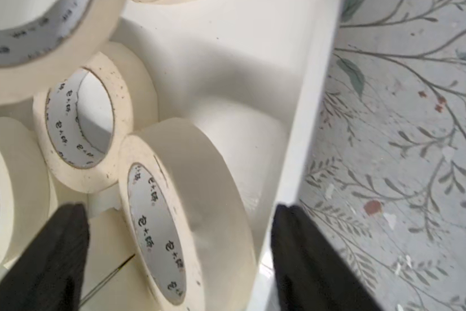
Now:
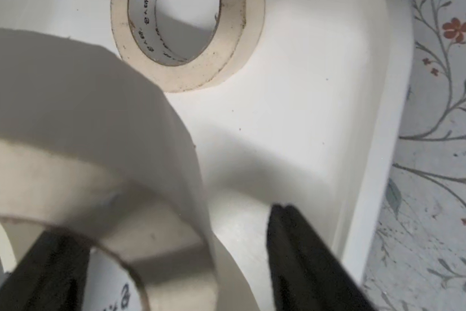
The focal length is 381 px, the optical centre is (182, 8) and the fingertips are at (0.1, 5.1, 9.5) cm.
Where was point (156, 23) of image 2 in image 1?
out of view
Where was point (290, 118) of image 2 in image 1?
[263, 21]
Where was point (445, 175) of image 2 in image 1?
[404, 54]
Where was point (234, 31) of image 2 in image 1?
out of view
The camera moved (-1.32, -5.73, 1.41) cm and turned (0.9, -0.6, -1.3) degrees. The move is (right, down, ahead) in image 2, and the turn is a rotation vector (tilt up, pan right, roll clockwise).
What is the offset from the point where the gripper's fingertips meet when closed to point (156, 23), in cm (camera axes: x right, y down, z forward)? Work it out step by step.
In image 1: out of view, so can't triangulate
Estimated depth ≈ 33.0 cm
Right of the camera = (x - centre x) × depth / focal length = (156 - 182) × 33.0 / 381 = -2.3 cm
Down from the camera = (y - centre y) × depth / focal length = (23 - 8) × 33.0 / 381 = 1.3 cm
Offset = (right, down, depth) - fingertips = (-2.3, 1.3, 33.0) - (0.1, 5.1, 9.5) = (-2.4, -3.8, 23.5) cm
Is that point where the fingertips would close? no
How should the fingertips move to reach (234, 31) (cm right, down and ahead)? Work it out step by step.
In image 1: out of view, so can't triangulate
Estimated depth ≈ 26.2 cm
Right of the camera = (x - centre x) × depth / focal length = (234 - 182) × 26.2 / 381 = 3.6 cm
Down from the camera = (y - centre y) × depth / focal length = (31 - 8) × 26.2 / 381 = 1.6 cm
Offset = (right, down, depth) - fingertips = (3.6, 1.6, 26.2) - (0.1, 5.1, 9.5) = (3.5, -3.5, 16.7) cm
Is that point where the fingertips would close? no
